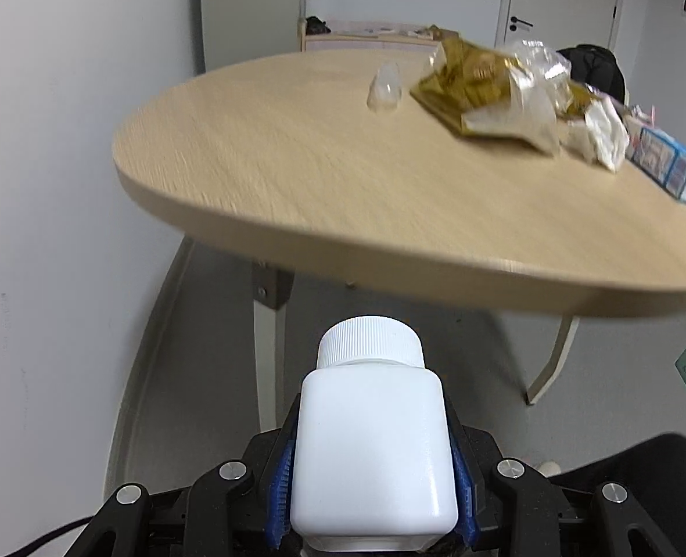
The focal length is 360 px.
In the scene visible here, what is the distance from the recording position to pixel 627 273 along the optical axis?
0.121m

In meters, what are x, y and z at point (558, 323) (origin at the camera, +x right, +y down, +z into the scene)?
(0.730, 0.137, 1.048)

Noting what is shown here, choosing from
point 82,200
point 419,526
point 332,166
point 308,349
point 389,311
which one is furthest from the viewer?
point 389,311

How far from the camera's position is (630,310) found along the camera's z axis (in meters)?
0.123

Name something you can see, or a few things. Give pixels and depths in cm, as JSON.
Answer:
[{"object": "white plastic bottle", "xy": [373, 443], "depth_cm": 7.4}, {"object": "round wooden table", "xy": [315, 182], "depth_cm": 16.7}]

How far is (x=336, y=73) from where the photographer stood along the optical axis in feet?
1.361

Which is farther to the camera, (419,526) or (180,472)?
(180,472)

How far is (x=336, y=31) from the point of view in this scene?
1616 mm

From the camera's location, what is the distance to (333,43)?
1509mm

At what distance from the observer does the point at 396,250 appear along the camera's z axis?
0.131 metres

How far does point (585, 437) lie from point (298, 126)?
1006mm

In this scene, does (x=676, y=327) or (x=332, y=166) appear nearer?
(x=332, y=166)

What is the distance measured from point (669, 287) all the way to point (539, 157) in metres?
0.131

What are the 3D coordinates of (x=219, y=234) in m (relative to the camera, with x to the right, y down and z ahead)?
(-0.059, -0.022, 0.162)

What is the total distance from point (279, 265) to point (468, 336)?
96.4 cm

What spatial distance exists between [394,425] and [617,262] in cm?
12.9

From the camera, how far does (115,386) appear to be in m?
0.757

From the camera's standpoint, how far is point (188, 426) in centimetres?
80.4
